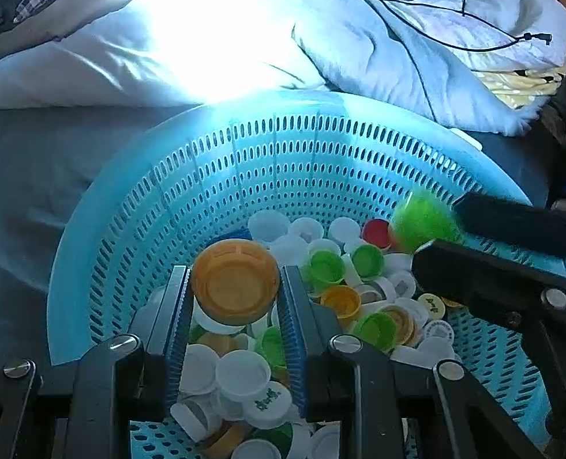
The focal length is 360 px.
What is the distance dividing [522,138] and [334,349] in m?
0.598

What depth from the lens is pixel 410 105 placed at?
478 mm

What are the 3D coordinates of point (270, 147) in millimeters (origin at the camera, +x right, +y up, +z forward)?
(-11, 76, 323)

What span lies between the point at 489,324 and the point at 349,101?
0.781 feet

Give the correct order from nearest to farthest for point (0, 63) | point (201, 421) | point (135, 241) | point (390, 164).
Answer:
point (201, 421) < point (135, 241) < point (390, 164) < point (0, 63)

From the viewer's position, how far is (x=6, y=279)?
0.261 metres

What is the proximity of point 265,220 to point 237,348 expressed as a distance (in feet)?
0.438

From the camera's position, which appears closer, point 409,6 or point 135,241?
point 135,241

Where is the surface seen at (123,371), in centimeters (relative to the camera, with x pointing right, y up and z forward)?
(-3.5, -3.3, 7.0)

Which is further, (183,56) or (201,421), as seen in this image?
(183,56)

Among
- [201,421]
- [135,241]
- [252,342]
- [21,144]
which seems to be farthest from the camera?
[21,144]

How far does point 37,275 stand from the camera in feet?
0.889

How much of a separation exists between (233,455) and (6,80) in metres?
0.654

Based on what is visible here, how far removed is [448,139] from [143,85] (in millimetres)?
414

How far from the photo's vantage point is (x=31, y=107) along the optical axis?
44.9 centimetres

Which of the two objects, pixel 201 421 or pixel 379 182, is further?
pixel 379 182

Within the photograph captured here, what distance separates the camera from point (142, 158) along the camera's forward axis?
0.243 meters

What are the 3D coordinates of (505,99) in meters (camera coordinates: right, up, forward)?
(0.380, 0.199, 0.479)

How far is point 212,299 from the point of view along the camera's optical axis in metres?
0.114

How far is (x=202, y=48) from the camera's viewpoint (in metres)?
0.484

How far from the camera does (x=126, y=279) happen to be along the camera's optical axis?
230 millimetres

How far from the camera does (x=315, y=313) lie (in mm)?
98

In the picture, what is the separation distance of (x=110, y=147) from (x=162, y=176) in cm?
20.4
